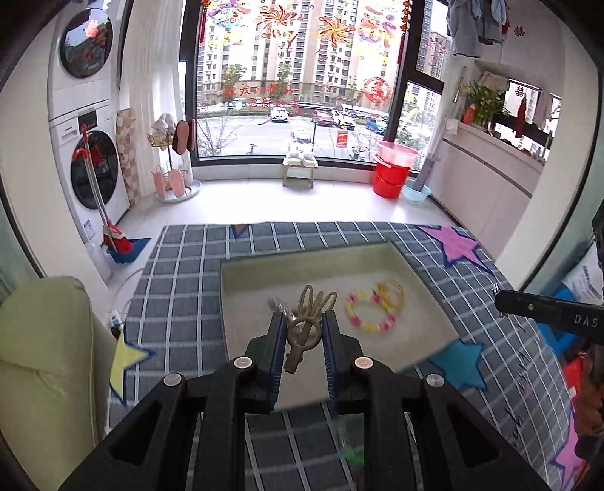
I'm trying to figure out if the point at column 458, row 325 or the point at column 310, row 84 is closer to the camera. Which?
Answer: The point at column 458, row 325
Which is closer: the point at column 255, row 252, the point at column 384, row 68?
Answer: The point at column 255, row 252
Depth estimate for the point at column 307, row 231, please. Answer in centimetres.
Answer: 44 cm
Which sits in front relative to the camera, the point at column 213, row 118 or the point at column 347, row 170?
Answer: The point at column 213, row 118
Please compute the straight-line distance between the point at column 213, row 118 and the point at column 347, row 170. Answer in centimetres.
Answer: 126 cm
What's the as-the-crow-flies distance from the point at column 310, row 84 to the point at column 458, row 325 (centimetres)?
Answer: 193 cm
